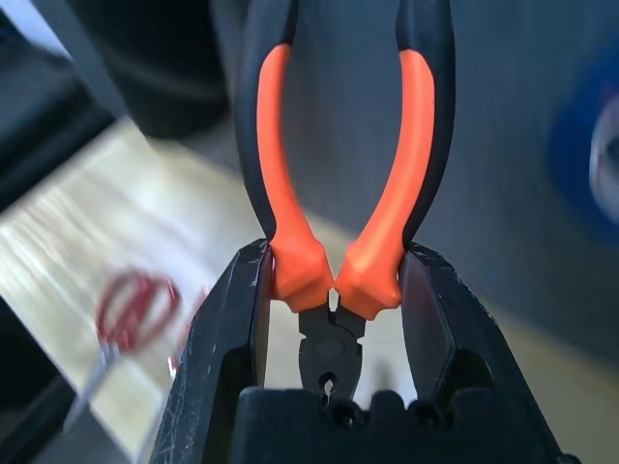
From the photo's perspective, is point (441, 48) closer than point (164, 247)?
Yes

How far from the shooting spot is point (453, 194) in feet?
0.883

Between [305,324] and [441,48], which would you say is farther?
[305,324]

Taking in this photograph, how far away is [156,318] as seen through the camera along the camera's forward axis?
0.422 meters

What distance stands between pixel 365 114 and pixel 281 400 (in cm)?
24.0

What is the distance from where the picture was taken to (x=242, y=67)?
10.0 centimetres

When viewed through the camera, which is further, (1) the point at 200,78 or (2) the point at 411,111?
(1) the point at 200,78

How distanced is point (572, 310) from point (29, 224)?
0.657 metres

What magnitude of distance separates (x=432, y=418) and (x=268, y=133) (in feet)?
0.253

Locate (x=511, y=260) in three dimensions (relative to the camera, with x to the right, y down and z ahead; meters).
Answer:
(0.154, 0.020, 0.278)

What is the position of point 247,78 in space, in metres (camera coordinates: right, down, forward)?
(-0.014, -0.040, 0.100)

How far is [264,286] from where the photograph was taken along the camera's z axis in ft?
0.324

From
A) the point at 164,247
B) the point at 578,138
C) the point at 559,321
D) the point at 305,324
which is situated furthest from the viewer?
the point at 164,247

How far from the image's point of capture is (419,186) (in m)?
0.106

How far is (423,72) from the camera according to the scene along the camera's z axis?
3.83 inches

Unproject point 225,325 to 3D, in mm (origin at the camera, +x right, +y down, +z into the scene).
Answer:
(-16, 20, 82)

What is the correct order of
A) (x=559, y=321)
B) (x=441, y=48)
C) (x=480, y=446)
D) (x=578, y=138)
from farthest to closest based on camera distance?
(x=559, y=321), (x=578, y=138), (x=441, y=48), (x=480, y=446)

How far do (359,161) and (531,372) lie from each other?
0.233 m

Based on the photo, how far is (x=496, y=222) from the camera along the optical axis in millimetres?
261

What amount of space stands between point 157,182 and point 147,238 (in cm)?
10.5

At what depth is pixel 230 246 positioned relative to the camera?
46.4 centimetres

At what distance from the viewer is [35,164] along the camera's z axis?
796mm

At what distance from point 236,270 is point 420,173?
0.056m
